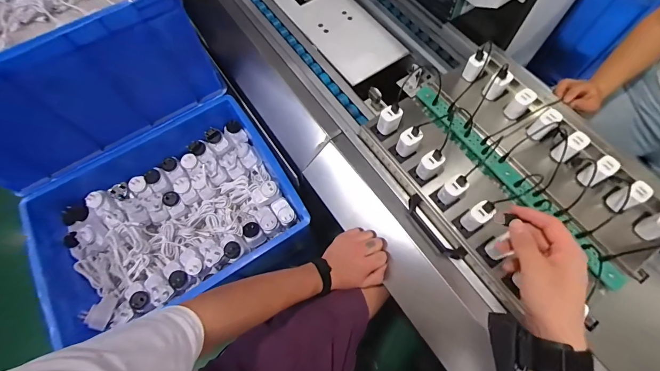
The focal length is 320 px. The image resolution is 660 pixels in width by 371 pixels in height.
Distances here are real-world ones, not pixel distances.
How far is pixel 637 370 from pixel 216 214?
0.90 metres

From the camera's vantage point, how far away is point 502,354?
36.4cm

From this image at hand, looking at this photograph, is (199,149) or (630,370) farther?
(199,149)

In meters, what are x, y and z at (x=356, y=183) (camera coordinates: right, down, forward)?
(0.054, -0.004, 0.644)

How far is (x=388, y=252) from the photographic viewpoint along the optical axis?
0.60m

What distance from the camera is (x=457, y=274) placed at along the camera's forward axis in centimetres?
55.5

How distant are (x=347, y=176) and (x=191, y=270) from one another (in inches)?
16.04

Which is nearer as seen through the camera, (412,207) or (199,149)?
(412,207)

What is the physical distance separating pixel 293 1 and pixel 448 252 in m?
0.77

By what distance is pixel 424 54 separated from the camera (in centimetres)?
76.2

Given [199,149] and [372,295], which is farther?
[199,149]

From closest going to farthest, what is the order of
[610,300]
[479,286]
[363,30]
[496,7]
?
[479,286]
[610,300]
[496,7]
[363,30]

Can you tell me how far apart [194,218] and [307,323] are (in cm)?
39.6

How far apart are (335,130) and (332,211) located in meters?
0.17

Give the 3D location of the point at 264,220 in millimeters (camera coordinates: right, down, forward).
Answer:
(-150, 80, 729)

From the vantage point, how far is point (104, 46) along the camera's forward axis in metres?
0.61

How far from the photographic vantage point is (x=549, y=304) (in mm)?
340

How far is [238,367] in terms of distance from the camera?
0.54m

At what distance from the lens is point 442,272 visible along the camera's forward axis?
565mm

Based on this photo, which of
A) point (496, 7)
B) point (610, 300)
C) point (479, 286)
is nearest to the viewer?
point (479, 286)

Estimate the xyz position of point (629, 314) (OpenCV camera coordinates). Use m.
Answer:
(0.550, 0.236, 0.582)

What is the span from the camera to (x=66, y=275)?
27.64 inches

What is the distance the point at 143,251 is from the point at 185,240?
89 mm
